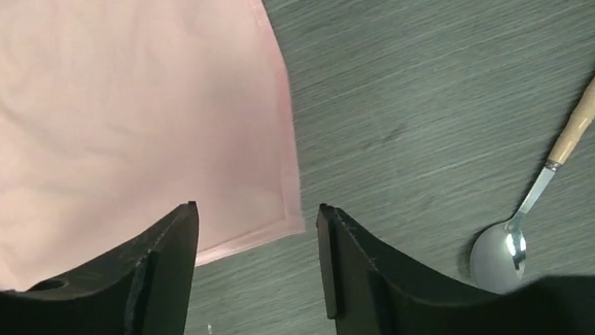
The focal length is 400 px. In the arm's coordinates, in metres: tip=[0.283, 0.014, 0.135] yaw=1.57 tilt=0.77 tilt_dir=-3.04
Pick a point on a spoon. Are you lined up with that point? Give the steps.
Spoon: pixel (499, 246)
Spot straight below the gripper: (279, 175)
Error right in the image ≈ 0.145 m
Error up in the image ≈ -0.044 m
Image right, in the arm's axes = (cos(yaw), sin(yaw)) = (cos(1.57), sin(1.57)) = (0.001, 1.000)
Image up, in the arm's axes = (-sin(yaw), cos(yaw)) = (-1.000, 0.001)
Move = error right × image right + error up × image up = 0.145 × (0.001, 1.000) + (-0.044) × (-1.000, 0.001) = (0.044, 0.145) m
Target = tip + move = (0.283, 0.014) + (0.044, 0.145) = (0.327, 0.159) m
Length of the move = √(0.044² + 0.145²) = 0.152 m
Lined up (within 0.02 m)? 0.152 ≥ 0.02, so no
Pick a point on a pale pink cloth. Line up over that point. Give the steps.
Pale pink cloth: pixel (113, 86)
Spot straight below the gripper: (279, 175)
Error right in the image ≈ -0.111 m
Error up in the image ≈ 0.058 m
Image right, in the arm's axes = (cos(yaw), sin(yaw)) = (cos(1.57), sin(1.57)) = (0.001, 1.000)
Image up, in the arm's axes = (-sin(yaw), cos(yaw)) = (-1.000, 0.001)
Move = error right × image right + error up × image up = -0.111 × (0.001, 1.000) + 0.058 × (-1.000, 0.001) = (-0.058, -0.111) m
Target = tip + move = (0.283, 0.014) + (-0.058, -0.111) = (0.225, -0.097) m
Length of the move = √((-0.058)² + (-0.111)²) = 0.125 m
Already lined up (within 0.02 m)? 0.125 ≥ 0.02, so no
